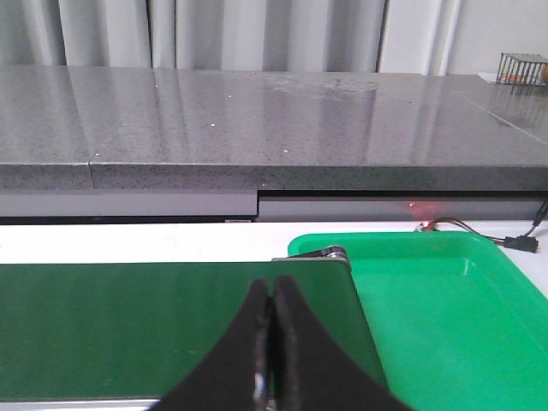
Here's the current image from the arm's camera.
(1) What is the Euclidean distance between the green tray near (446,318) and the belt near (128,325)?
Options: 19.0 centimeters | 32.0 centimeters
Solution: 32.0 centimeters
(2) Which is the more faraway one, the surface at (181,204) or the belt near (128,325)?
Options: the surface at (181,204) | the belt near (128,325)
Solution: the surface at (181,204)
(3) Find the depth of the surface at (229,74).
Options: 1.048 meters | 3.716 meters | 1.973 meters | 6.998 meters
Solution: 1.048 meters
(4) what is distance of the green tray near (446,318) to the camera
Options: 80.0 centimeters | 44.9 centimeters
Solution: 44.9 centimeters
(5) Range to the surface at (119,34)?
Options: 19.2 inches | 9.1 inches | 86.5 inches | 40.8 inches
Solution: 40.8 inches
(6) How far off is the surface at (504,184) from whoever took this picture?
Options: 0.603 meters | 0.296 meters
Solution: 0.603 meters
